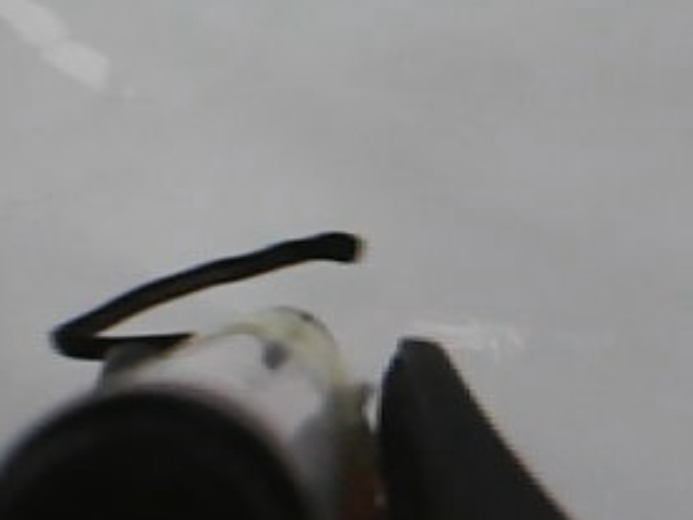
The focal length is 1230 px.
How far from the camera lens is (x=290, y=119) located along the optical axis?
0.621 feet

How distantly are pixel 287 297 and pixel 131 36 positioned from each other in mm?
50

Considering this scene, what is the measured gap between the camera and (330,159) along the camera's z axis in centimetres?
18.7

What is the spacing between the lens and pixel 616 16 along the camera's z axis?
17.7 cm

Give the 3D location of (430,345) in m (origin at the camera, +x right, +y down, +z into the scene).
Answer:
(0.012, 0.012, 0.180)

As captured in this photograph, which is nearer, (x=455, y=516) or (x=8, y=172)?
(x=455, y=516)

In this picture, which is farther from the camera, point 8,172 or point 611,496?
point 8,172

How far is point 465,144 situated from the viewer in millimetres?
182

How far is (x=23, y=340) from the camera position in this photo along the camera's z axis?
19.9 centimetres

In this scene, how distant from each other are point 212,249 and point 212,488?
115 millimetres

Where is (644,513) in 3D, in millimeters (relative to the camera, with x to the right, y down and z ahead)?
(39, 33, 174)

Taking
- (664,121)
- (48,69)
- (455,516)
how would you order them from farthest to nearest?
(48,69), (664,121), (455,516)

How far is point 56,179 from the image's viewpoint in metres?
0.199

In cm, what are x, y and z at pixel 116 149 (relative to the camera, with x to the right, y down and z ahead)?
(-3.7, -1.8, 19.7)

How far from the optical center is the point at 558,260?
0.585 ft

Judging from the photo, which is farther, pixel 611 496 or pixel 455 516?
pixel 611 496

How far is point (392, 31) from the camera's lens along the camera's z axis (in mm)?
185

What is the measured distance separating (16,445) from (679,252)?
0.105 metres

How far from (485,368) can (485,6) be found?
5.3 cm

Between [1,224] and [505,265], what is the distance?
83mm

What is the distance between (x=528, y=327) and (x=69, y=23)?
8.9 cm

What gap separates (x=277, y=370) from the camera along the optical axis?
6.76 inches

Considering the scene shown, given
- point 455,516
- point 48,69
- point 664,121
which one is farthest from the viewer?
point 48,69
